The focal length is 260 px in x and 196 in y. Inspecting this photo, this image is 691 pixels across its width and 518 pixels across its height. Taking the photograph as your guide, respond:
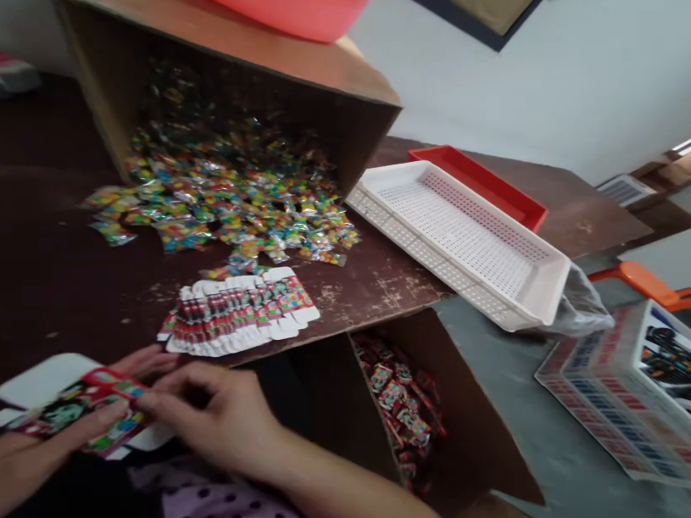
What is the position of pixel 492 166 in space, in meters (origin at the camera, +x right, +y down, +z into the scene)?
(0.825, -0.690, 1.412)

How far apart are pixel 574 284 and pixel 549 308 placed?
109.3 cm

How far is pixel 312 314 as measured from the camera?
450 millimetres

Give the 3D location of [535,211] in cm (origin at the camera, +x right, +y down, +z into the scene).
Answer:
(77.4, -25.9, 101.8)

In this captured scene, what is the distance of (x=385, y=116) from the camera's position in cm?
44.1

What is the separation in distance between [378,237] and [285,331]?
1.166ft

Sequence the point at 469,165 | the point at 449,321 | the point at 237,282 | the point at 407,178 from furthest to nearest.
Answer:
the point at 449,321, the point at 469,165, the point at 407,178, the point at 237,282

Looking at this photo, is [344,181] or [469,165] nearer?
[344,181]

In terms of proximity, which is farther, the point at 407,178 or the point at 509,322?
the point at 407,178

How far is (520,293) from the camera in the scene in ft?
2.130

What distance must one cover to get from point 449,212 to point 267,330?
0.717 m

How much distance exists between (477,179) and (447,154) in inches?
7.61

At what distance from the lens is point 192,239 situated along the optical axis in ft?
1.488

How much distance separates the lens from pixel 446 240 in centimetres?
72.6

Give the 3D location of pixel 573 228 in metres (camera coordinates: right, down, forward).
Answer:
(1.116, -0.201, 1.215)

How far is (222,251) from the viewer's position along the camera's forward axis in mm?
466

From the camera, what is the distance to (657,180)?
307.9 cm

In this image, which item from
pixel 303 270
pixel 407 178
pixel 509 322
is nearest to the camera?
pixel 303 270

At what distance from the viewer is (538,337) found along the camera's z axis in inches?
59.03

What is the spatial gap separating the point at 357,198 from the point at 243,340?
1.541 feet

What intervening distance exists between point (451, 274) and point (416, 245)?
0.117 meters

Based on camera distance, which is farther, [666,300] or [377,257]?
[666,300]

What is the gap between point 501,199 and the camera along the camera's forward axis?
3.424 ft
